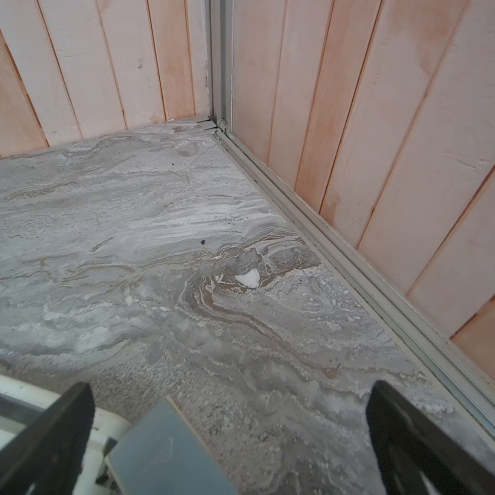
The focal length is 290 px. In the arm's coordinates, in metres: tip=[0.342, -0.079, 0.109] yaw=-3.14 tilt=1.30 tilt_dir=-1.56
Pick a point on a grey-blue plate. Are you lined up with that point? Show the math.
Grey-blue plate: pixel (168, 448)
Going straight down, the gripper lands at: (238, 470)
Error right in the picture: about -0.032 m
Error up in the picture: about -0.001 m
Picture right, in the arm's axes = (cos(yaw), sin(yaw)) = (cos(-3.14), sin(-3.14)) = (-1.000, -0.002)
Picture up, in the arm's axes = (-sin(yaw), cos(yaw)) = (0.002, -1.000)
Move = error right * picture right + error up * picture up = -0.032 * (-1.000, -0.002) + (-0.001) * (0.002, -1.000) = (0.032, 0.001) m
New position = tip + move = (0.342, -0.079) + (0.032, 0.001) = (0.374, -0.078) m
Distance to move = sqrt(0.032^2 + 0.001^2) = 0.032 m
Lined up (within 0.02 m)? 0.032 >= 0.02, so no
